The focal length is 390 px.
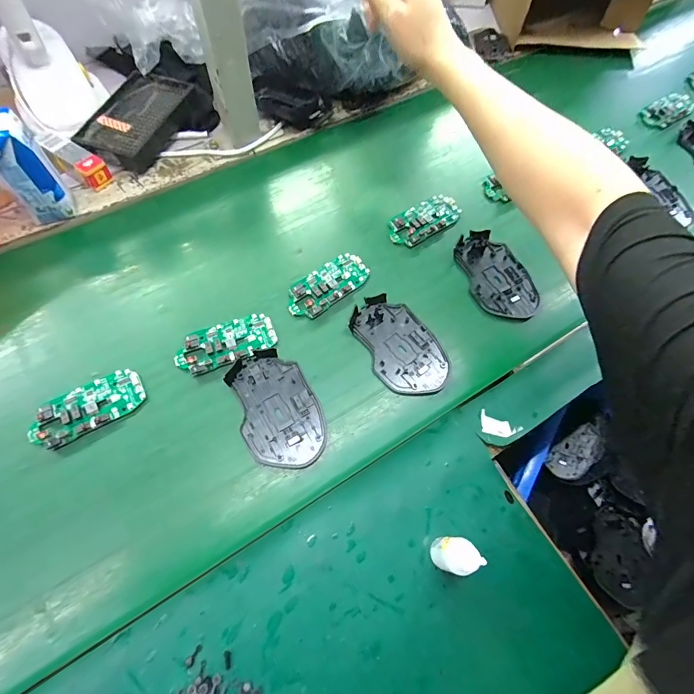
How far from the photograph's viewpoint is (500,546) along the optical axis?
0.33 metres

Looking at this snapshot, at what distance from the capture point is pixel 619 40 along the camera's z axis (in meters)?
0.68

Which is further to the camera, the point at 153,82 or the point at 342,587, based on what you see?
the point at 153,82

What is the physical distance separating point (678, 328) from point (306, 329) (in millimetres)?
298

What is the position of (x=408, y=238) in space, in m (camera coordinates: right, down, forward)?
(0.072, -0.126, 0.459)

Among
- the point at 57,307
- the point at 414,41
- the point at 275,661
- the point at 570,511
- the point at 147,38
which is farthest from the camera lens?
the point at 570,511

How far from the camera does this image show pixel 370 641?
11.79 inches

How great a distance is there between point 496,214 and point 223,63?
382mm

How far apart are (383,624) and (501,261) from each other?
0.38 m

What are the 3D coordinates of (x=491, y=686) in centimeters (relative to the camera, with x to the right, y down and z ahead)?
(10.8, 25.3, 29.4)

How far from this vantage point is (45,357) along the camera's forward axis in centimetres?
38.6

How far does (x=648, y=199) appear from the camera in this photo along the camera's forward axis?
0.907 feet

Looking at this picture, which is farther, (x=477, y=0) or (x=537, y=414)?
(x=477, y=0)

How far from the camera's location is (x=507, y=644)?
11.93 inches

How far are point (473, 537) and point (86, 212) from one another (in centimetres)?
53.1

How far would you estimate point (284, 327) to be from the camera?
410 millimetres

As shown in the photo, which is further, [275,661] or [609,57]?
[609,57]

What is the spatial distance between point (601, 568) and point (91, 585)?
603 millimetres

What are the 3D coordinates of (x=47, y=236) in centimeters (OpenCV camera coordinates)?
(-33.8, -12.5, 44.4)

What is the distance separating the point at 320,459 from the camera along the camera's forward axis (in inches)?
14.05

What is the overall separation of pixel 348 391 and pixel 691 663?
27.8 cm

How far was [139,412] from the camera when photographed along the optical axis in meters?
0.37

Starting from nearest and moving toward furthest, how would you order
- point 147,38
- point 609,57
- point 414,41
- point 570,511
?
1. point 414,41
2. point 147,38
3. point 570,511
4. point 609,57
